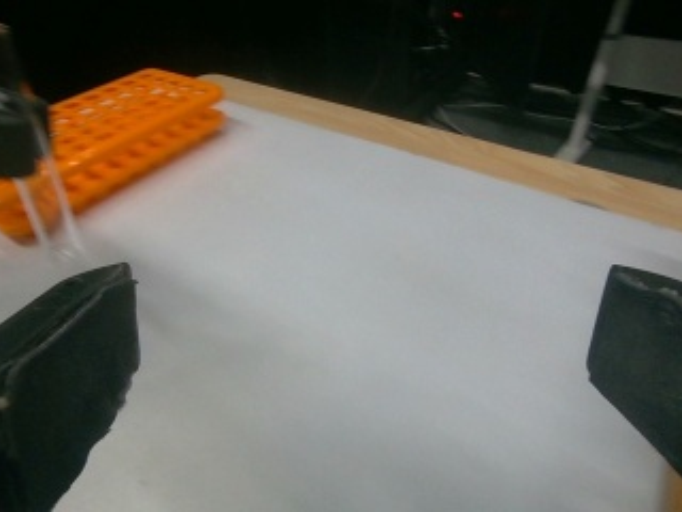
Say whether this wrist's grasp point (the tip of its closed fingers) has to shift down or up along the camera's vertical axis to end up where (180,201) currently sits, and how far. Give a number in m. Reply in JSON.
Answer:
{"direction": "up", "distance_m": 0.053}

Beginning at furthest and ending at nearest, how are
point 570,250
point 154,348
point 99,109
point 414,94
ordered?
point 414,94, point 99,109, point 570,250, point 154,348

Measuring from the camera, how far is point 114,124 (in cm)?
40.5

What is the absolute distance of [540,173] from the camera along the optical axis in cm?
44.9

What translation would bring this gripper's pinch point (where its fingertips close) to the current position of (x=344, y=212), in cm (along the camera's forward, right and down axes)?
(26.3, 0.0, -4.2)

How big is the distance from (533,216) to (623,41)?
1.395m

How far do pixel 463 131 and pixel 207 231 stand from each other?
63.87 inches

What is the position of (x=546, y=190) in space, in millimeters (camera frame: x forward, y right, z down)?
(426, 184, -58)

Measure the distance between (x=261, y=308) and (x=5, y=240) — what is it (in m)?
0.232

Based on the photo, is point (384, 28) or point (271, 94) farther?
point (384, 28)

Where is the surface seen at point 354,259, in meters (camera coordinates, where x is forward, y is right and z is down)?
(0.333, 0.009, 0.002)

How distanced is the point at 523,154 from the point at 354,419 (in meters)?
0.349

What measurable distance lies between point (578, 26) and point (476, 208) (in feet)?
5.603

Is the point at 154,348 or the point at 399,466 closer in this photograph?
the point at 399,466

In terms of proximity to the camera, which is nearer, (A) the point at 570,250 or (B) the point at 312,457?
(B) the point at 312,457

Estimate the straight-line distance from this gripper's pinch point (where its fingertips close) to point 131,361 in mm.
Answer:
53

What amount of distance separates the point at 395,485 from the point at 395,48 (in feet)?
4.952

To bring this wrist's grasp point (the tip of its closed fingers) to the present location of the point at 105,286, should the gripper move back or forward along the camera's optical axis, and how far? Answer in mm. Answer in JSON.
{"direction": "back", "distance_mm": 39}

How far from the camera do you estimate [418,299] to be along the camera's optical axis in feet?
0.990

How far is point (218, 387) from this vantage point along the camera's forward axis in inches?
10.01

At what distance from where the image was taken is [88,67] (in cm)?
100.2

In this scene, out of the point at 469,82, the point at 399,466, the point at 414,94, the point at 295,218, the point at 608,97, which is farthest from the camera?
the point at 469,82

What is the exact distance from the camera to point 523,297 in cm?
30.1

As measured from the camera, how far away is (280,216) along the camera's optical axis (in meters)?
0.373

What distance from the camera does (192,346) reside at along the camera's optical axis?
0.275m

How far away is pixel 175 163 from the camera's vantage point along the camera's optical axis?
1.450ft

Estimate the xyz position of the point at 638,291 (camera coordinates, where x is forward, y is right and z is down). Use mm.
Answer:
(78, 48, 6)
